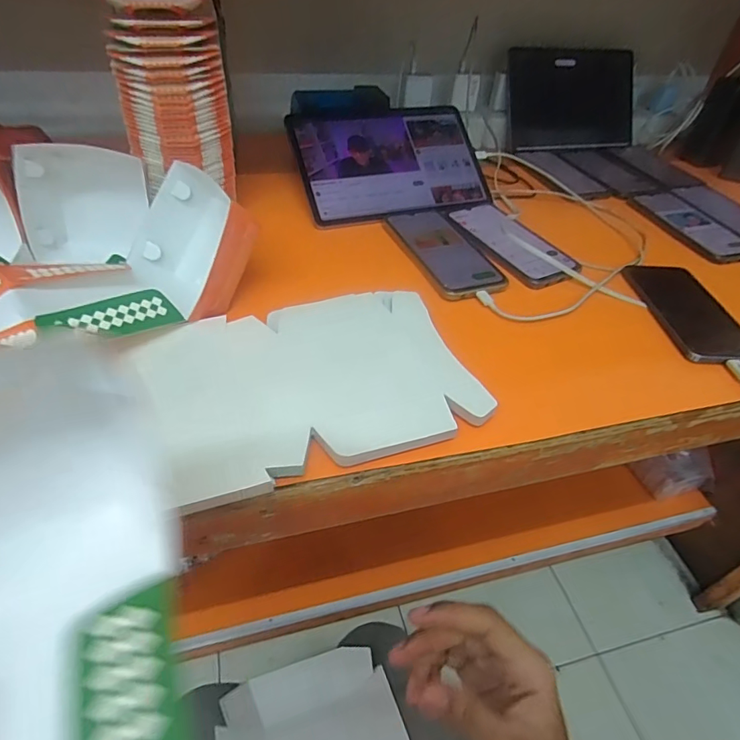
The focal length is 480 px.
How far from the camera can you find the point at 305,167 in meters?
0.59

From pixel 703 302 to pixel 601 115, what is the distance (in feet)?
1.57

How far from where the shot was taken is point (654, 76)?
2.828 ft

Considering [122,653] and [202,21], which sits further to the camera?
[202,21]

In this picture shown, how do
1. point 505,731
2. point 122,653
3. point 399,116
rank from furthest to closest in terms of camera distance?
1. point 399,116
2. point 505,731
3. point 122,653

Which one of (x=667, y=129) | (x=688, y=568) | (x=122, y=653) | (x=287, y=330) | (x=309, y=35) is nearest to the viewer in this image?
(x=122, y=653)

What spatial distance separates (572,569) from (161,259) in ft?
3.59

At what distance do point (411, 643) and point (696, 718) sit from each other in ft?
3.39

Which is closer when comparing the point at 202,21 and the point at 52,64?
the point at 202,21

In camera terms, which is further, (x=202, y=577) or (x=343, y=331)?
(x=202, y=577)

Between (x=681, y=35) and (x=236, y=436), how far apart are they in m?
0.99

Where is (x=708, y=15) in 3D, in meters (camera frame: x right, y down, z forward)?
(0.580, -0.607, 0.820)

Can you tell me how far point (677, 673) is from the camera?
3.227ft

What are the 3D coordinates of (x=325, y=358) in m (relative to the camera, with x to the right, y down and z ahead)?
(-0.038, -0.010, 0.412)

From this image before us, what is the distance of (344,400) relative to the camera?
0.39 m

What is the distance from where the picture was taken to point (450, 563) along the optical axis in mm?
1036

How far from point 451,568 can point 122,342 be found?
0.88 m

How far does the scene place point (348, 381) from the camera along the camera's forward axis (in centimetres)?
39.9

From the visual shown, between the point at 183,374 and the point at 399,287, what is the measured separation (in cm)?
23.5

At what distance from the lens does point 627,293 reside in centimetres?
52.5

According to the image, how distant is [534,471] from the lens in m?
0.40

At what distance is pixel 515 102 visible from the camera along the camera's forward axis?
2.627 ft

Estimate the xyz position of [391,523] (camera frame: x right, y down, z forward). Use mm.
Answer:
(47, 331, 1032)
